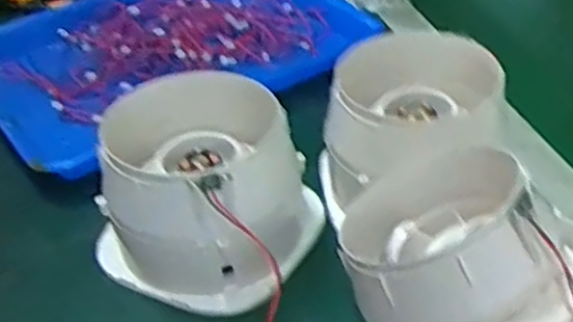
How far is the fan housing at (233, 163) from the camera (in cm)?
52.6
